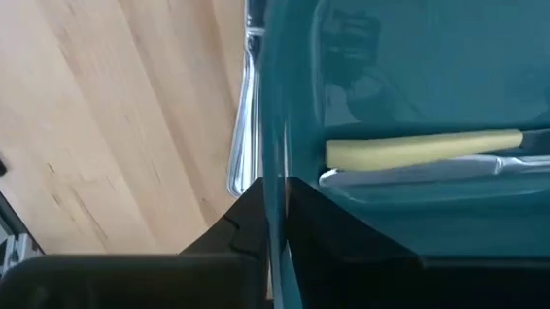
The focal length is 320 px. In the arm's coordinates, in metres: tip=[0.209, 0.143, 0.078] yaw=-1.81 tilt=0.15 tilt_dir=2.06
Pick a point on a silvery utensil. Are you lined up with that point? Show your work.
Silvery utensil: at (239, 114)
Going straight down, the gripper lands at: (285, 111)
Gap right in the image ≈ -0.028 m
Gap up in the image ≈ -0.008 m
Image right, in the arm's axes = (cos(yaw), sin(yaw)) = (cos(-1.81), sin(-1.81)) = (-0.237, -0.972)
Image up, in the arm's axes = (-sin(yaw), cos(yaw)) = (0.972, -0.237)
Move = gap right * image right + gap up * image up = -0.028 * (-0.237, -0.972) + (-0.008) * (0.972, -0.237) = (-0.001, 0.029) m
Target = tip + move = (0.209, 0.143) + (-0.001, 0.029) = (0.208, 0.172) m
Length of the move = sqrt((-0.001)^2 + 0.029^2) = 0.029 m
Lined up (within 0.02 m)? 0.029 >= 0.02, so no
